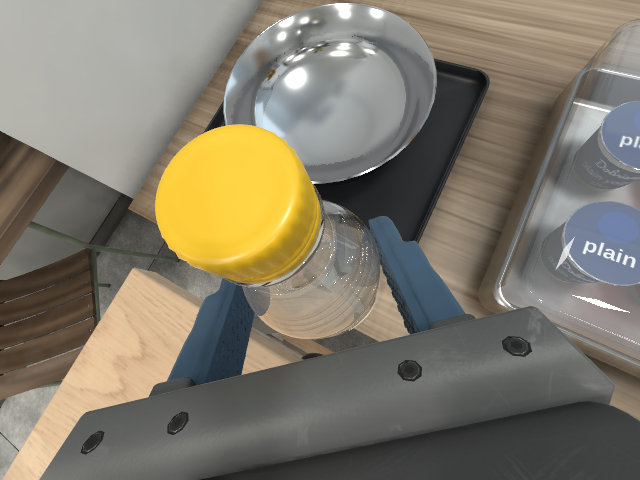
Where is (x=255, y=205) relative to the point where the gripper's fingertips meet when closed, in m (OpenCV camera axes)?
(-0.008, -0.013, -0.101)

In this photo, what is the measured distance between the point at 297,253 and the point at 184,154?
3.0cm

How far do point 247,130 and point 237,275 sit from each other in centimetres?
2.9

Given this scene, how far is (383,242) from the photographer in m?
0.12

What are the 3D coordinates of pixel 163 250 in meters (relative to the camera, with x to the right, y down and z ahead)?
(-0.748, 0.050, 1.401)

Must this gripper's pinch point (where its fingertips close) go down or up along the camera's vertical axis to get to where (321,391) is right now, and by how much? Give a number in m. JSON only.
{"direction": "down", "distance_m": 0.024}

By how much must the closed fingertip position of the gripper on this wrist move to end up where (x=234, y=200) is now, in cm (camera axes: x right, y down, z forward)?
(-1.2, -1.4, -10.0)

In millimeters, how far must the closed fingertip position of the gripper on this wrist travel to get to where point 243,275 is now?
96

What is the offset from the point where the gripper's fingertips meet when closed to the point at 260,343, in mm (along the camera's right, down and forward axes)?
(-64, 113, 184)

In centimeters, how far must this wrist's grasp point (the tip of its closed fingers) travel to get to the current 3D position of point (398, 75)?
28.1

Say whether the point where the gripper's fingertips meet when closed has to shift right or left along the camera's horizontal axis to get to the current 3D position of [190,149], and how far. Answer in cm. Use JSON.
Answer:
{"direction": "left", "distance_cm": 2.2}

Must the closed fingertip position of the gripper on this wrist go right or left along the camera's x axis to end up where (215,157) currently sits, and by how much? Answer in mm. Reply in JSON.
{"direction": "left", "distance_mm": 17}

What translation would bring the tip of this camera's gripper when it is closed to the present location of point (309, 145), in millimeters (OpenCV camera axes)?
(-9, -123, 207)

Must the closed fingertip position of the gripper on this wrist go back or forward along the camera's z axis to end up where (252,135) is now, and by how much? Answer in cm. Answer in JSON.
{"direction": "back", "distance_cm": 9.7}

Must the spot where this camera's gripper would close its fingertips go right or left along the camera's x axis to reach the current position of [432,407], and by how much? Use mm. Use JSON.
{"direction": "right", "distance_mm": 24}

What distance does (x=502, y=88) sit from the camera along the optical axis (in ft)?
1.14

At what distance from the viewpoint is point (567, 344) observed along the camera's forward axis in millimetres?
54

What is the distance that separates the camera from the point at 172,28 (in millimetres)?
351

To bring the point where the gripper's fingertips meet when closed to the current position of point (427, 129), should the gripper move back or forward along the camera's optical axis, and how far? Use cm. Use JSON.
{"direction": "forward", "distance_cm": 19.0}

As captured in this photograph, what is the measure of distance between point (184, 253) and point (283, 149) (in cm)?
2.7
